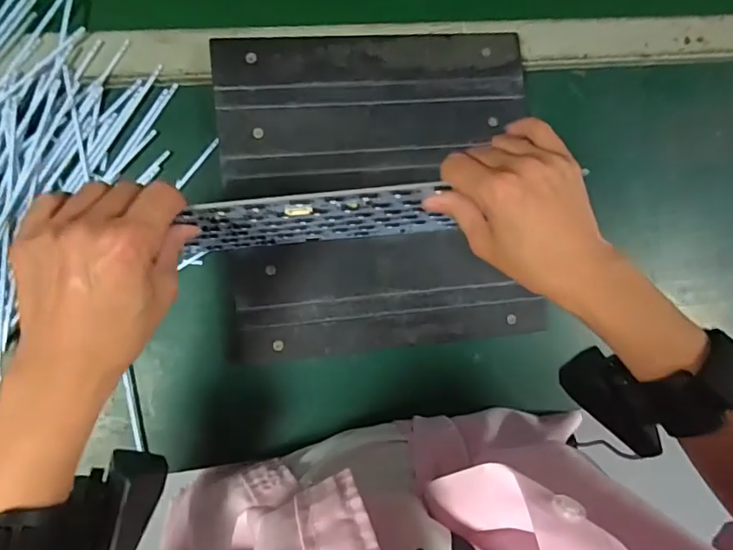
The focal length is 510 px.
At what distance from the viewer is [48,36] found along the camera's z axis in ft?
1.301

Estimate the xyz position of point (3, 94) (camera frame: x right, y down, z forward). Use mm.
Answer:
(-267, -133, 392)

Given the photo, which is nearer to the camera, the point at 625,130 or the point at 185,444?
the point at 185,444

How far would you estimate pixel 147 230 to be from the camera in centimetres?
24.8

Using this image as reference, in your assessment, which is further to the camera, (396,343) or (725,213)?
(725,213)

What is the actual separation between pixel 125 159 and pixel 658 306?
38.1cm

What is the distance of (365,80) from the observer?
0.406m

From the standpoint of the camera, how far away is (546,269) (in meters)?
0.267

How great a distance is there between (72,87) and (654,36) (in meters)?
0.496

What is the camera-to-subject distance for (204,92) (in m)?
0.408

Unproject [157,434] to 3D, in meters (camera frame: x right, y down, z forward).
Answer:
(-0.159, 0.122, 0.401)

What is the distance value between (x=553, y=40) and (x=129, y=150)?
0.364m

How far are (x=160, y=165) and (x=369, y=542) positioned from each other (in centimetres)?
32.1

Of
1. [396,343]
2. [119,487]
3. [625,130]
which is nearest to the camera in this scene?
[119,487]

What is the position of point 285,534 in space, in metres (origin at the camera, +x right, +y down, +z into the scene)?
(-0.032, 0.104, 0.207)

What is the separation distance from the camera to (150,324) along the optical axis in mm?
264

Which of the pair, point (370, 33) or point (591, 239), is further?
point (370, 33)

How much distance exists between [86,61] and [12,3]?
6.5 centimetres

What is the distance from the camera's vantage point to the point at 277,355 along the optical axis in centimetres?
39.8

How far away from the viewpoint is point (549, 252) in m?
0.266

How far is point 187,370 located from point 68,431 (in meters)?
0.164

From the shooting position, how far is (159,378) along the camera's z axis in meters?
0.403

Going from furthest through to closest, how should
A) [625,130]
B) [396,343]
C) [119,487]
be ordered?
[625,130]
[396,343]
[119,487]
